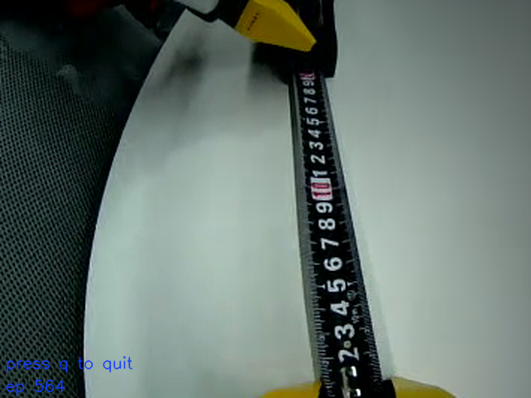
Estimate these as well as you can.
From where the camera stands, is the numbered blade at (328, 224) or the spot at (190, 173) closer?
Pretty sure it's the numbered blade at (328, 224).

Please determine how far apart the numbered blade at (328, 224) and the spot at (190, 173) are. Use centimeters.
Around 10.1 centimeters.

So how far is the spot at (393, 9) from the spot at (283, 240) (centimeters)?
Best guess: 25.8 centimeters.

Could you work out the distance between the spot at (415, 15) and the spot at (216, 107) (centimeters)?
Around 20.5 centimeters.

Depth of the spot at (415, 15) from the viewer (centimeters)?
Approximately 24.6 centimeters.

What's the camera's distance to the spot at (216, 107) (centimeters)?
About 23.1 centimeters.

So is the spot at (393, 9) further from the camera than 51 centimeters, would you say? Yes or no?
No

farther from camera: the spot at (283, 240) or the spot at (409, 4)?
It's the spot at (409, 4).

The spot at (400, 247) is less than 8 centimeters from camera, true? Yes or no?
No

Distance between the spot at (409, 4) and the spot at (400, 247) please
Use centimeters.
Around 27.2 centimeters.

